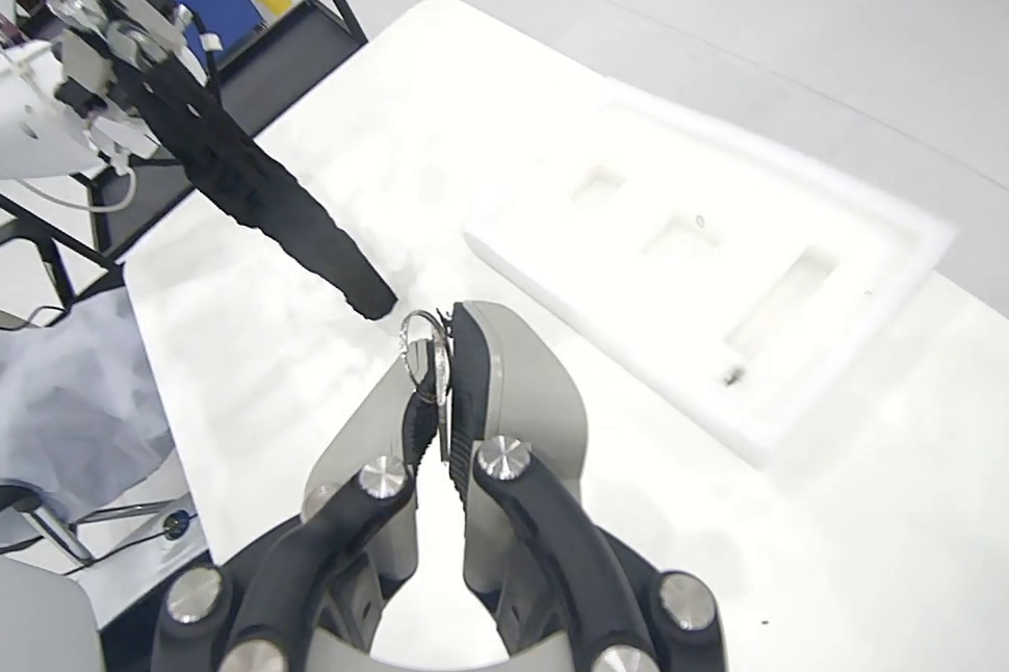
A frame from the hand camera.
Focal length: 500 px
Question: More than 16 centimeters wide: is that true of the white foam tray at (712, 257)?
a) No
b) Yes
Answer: b

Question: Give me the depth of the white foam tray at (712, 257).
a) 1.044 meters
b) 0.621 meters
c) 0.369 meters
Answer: c

